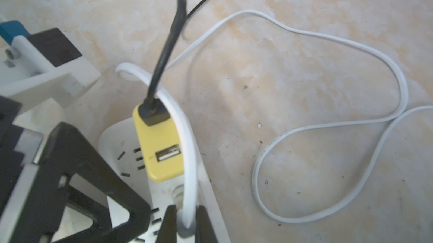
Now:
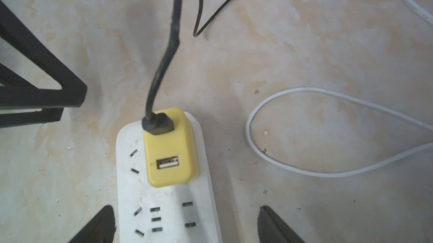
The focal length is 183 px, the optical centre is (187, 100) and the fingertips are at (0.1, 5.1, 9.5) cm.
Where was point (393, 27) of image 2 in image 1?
[350, 22]
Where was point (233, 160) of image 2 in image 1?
[232, 156]
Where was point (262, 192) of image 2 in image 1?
[264, 183]
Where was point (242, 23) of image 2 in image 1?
[223, 22]
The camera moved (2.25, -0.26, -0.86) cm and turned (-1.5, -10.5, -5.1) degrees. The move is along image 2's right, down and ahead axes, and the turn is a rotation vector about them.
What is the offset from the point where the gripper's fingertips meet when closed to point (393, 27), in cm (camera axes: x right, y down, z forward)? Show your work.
Match in image 1: (350, 22)
Lens distortion: small
Corrected for the turn = (350, 22) rotated by (1.5, 10.5, 5.1) degrees = (435, 18)
Parallax in x = 435 - 393 = 42 px
Pixels from centre = 435 - 187 = 248 px
Depth = (focal length * move right - pixels from centre * move ahead) / parallax = (183 * 2.25 - 248 * (-0.86)) / 42 = (411.75 - (-213.28)) / 42 = 625.03 / 42 = 14.9 cm
Right of the camera ~ 16.9 cm
Down from the camera ~ -5.6 cm
Offset = (right, down, depth) - fingertips = (16.9, -5.6, 14.9) - (0.1, 5.1, 9.5) = (16.8, -10.7, 5.4) cm
Between the fingers? no
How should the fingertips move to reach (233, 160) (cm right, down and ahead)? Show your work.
Match in image 1: (232, 156)
Lens distortion: small
Corrected for the turn = (232, 156) rotated by (1.5, 10.5, 5.1) degrees = (264, 160)
Parallax in x = 264 - 233 = 31 px
Pixels from centre = 264 - 187 = 77 px
Depth = (focal length * move right - pixels from centre * move ahead) / parallax = (183 * 2.25 - 77 * (-0.86)) / 31 = (411.75 - (-66.22)) / 31 = 477.97 / 31 = 15.4 cm
Right of the camera ~ 3.9 cm
Down from the camera ~ 4.7 cm
Offset = (right, down, depth) - fingertips = (3.9, 4.7, 15.4) - (0.1, 5.1, 9.5) = (3.8, -0.4, 5.9) cm
Between the fingers? no
